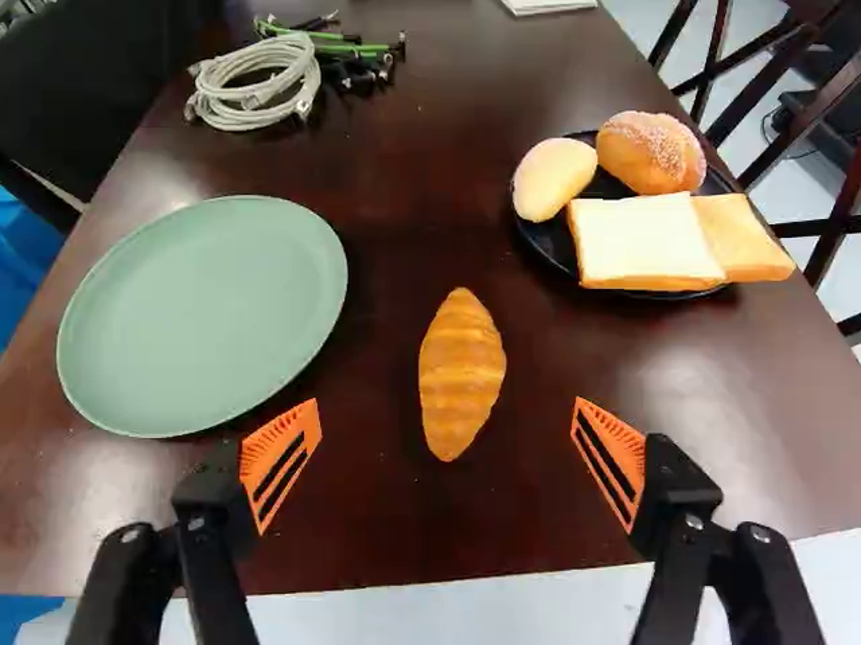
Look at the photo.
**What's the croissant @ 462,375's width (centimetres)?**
6 centimetres

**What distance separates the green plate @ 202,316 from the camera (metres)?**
0.29 metres

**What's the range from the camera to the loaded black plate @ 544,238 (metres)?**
0.33 metres

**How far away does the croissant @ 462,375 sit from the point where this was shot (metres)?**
0.23 metres

